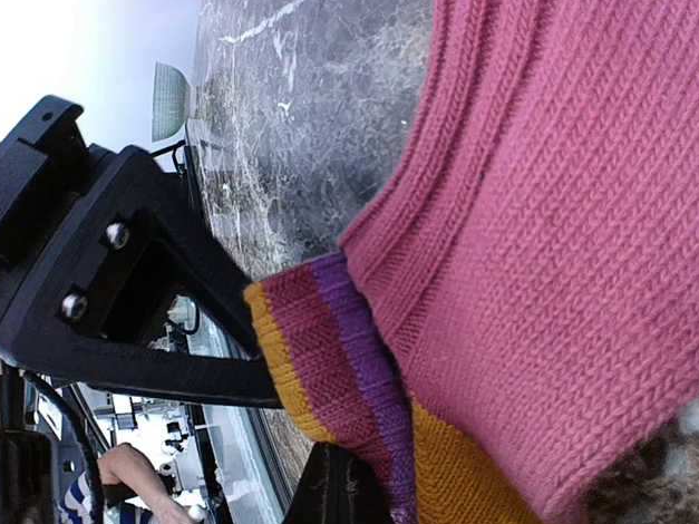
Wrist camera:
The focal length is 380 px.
Q: Tell me the distance from the camera to pixel (126,253). I need it in m.
A: About 0.089 meters
Q: Give the depth of pixel (62,196) relative to the camera. I need it in m.
A: About 0.081 meters
Q: Which is closer to the camera if you compare pixel (391,386) and pixel (97,115)?
A: Pixel (391,386)
Q: Pixel (62,196) is how far from pixel (97,115) in m?
A: About 0.634 meters
Q: Determine the distance from pixel (378,378) to pixel (391,386). I need it in m.
A: About 0.003 meters
Q: camera-to-pixel (79,207) minus camera-to-pixel (614,514) in m?
A: About 0.039 meters
